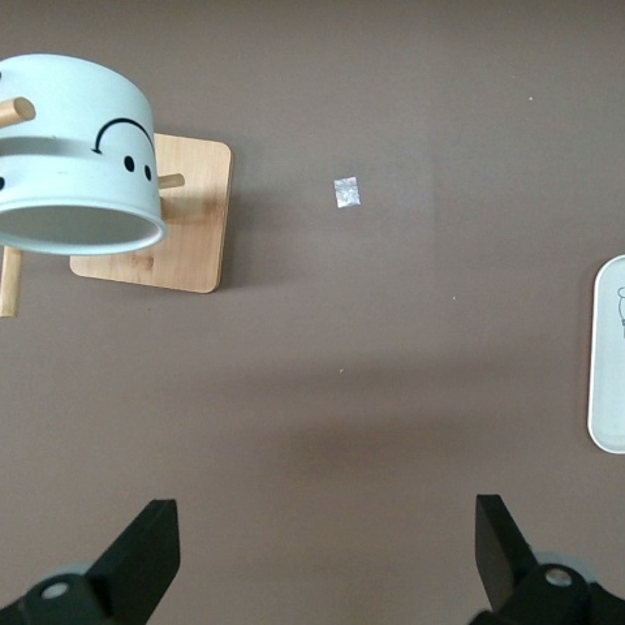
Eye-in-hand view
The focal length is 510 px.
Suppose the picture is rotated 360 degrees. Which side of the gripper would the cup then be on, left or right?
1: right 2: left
2

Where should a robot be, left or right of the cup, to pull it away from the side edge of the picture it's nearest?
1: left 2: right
2

